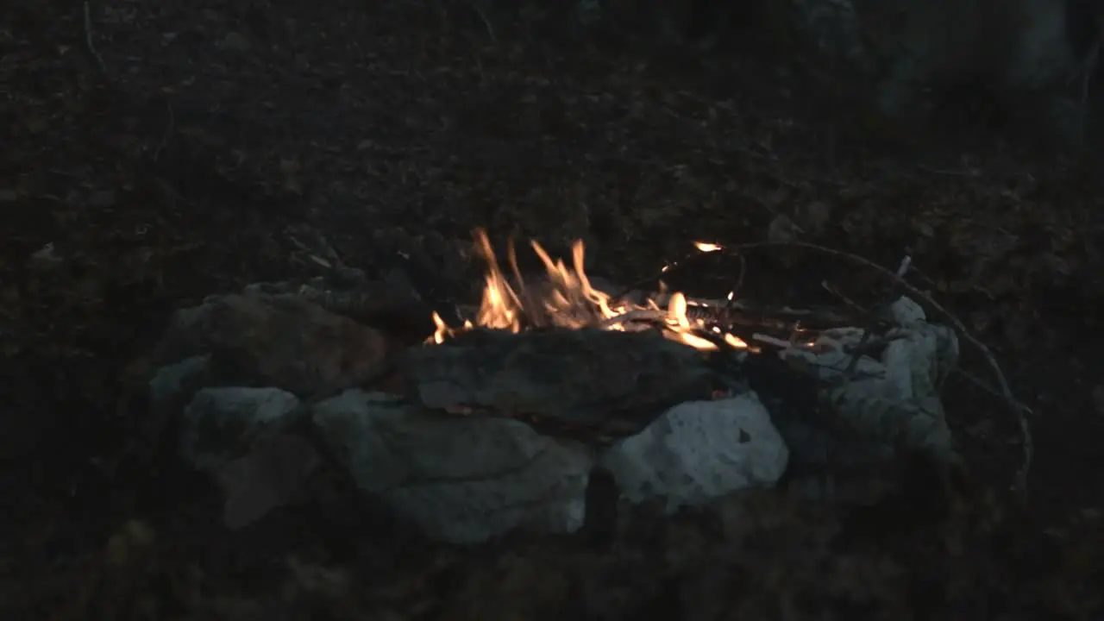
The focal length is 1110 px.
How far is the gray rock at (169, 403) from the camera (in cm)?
402.7
